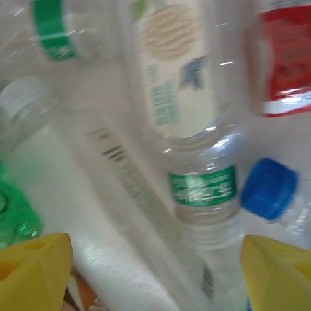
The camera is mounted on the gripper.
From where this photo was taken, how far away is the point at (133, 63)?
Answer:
11.8 cm.
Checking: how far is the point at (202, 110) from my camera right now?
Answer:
11.3 cm.
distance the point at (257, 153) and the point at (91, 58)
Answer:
13.1 cm.
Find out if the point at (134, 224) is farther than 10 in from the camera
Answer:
No.
